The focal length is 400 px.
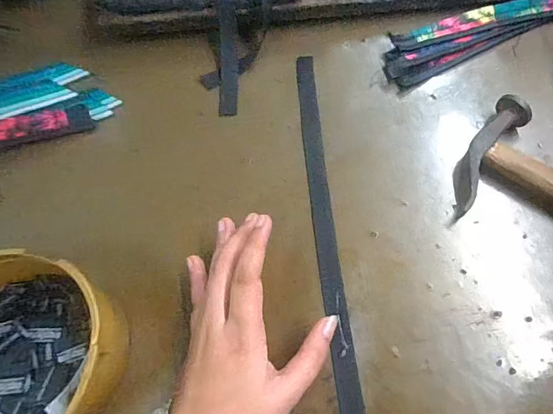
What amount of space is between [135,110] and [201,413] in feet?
0.908

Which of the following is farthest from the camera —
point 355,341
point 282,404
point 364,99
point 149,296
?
point 364,99

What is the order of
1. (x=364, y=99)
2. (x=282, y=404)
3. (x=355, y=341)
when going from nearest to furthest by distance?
1. (x=282, y=404)
2. (x=355, y=341)
3. (x=364, y=99)

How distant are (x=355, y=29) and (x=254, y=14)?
106 millimetres

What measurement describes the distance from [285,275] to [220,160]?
0.125m

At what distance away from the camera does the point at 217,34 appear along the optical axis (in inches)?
15.80

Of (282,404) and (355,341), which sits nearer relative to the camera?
(282,404)

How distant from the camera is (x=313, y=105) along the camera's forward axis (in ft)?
1.247

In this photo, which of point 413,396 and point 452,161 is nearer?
point 413,396

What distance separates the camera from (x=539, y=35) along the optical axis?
14.89 inches

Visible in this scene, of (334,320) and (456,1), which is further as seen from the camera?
(456,1)

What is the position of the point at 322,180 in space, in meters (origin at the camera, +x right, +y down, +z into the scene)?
(0.043, -0.024, 0.352)

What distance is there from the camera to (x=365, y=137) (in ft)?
1.193

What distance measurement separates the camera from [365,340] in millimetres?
303

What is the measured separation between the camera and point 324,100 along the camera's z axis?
0.381m

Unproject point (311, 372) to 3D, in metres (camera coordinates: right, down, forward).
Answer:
(0.025, 0.105, 0.269)

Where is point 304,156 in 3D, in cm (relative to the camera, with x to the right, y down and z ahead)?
(2.7, -4.7, 36.5)

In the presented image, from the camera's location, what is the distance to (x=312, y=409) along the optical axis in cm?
29.4

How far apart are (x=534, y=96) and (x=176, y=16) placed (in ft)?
1.207

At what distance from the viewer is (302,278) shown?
1.064ft

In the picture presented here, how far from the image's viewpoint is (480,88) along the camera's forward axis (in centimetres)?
37.0

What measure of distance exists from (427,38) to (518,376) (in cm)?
31.7

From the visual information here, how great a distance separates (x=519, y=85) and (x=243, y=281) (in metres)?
0.332
